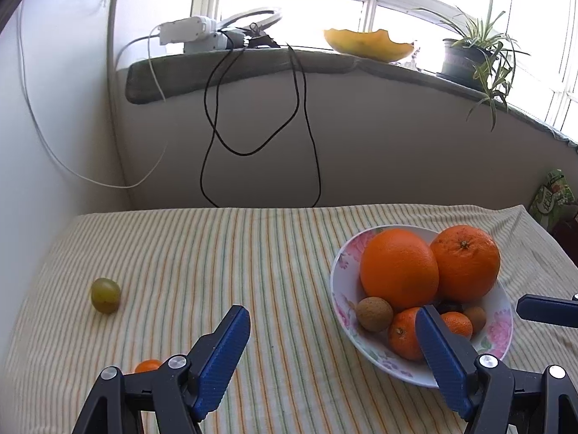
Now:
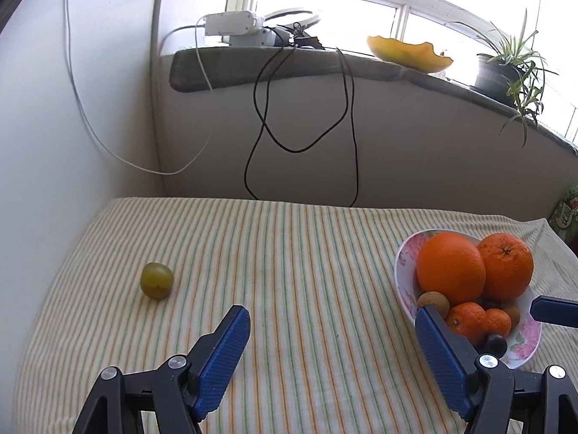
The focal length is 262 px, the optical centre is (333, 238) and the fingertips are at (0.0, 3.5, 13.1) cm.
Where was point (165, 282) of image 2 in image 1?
[112, 297]
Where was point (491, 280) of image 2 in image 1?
[447, 279]
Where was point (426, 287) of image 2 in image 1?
[369, 292]
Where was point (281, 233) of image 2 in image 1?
[224, 241]
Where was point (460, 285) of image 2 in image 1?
[406, 289]
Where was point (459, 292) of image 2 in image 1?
[404, 296]
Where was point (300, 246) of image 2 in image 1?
[241, 254]
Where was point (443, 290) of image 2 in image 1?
[385, 295]
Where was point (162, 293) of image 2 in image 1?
[111, 307]
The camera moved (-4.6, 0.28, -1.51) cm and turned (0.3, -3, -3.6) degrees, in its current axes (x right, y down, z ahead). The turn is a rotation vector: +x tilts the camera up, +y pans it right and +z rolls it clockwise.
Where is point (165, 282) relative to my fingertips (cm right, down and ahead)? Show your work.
In image 1: (112, 297)
Lens distortion: too large to triangulate
Depth by eye ~ 19.0 cm
Right of the camera ~ -14.5 cm
Down from the camera ~ 3.8 cm
From the fingertips = (right, down, depth) - fingertips = (-14.5, 3.8, 19.0) - (0.0, 3.5, 13.1) = (-14.5, 0.3, 5.9) cm
Would closing now pinch that exact spot? no
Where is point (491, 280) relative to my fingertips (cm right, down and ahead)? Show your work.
In image 1: (447, 279)
Lens distortion: too large to triangulate
Depth by eye ~ 21.7 cm
Right of the camera ~ 15.3 cm
Down from the camera ~ 4.1 cm
From the fingertips = (right, down, depth) - fingertips = (15.3, 4.1, 21.7) - (0.0, 3.5, 13.1) = (15.3, 0.6, 8.6) cm
Would closing now pinch that exact spot? no
